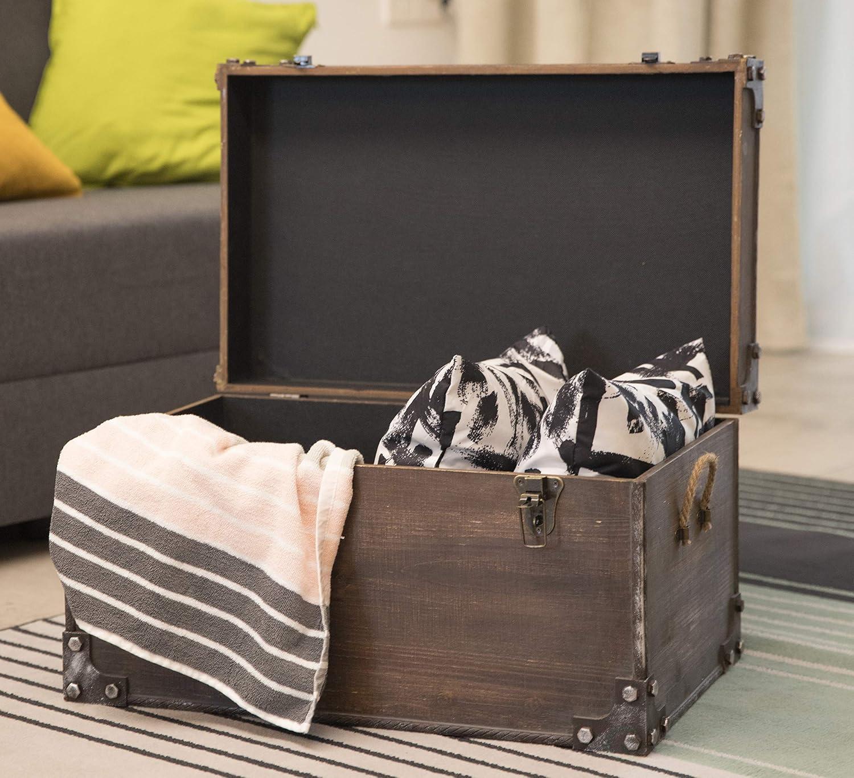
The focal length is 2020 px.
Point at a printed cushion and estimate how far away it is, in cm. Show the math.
Position in the image: (625, 417)
Edges: (516, 469), (710, 380)
Span in pixels = √((710 - 516)² + (469 - 380)²) = 213 px
Actual span ≈ 18.9 cm
Distance from the camera = focal length × actual span / span in pixels = 2020 × 18.9 / 213 = 179.2 cm
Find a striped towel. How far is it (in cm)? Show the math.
Position in the image: (206, 554)
Edges: (71, 441), (324, 654)
Span in pixels = √((324 - 71)² + (654 - 441)²) = 331 px
Actual span ≈ 29.7 cm
Distance from the camera = focal length × actual span / span in pixels = 2020 × 29.7 / 331 = 181.3 cm
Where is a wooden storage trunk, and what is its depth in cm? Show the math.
Position in the image: (469, 276)
Edges: (479, 71), (495, 737)
Span in pixels = √((495 - 479)² + (737 - 71)²) = 666 px
Actual span ≈ 69.6 cm
Distance from the camera = focal length × actual span / span in pixels = 2020 × 69.6 / 666 = 211.1 cm
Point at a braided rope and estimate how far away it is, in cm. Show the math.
Position in the image: (703, 497)
Edges: (684, 545), (710, 453)
Span in pixels = √((710 - 684)² + (545 - 453)²) = 96 px
Actual span ≈ 8.7 cm
Distance from the camera = focal length × actual span / span in pixels = 2020 × 8.7 / 96 = 183.1 cm
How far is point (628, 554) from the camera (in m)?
1.721
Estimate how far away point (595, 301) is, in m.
2.143
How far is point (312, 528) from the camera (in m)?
1.786
